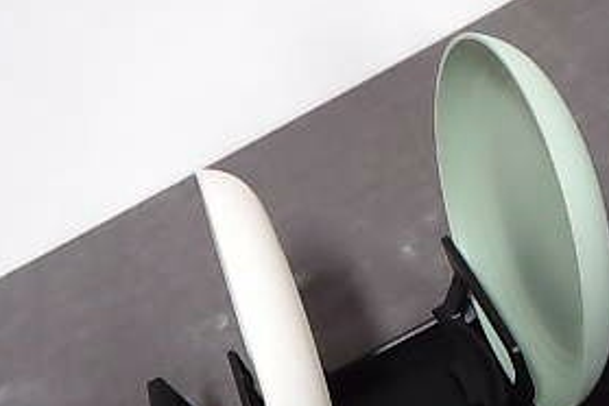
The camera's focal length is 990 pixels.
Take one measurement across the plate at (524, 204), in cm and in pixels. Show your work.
Actual size ~ 18.0 cm
Edge pixels: (466, 33), (586, 393)
Apparent size = sqrt((586 - 466)**2 + (393 - 33)**2) = 379 px
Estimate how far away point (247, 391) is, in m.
0.591
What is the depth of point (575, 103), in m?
0.718
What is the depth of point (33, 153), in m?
0.817
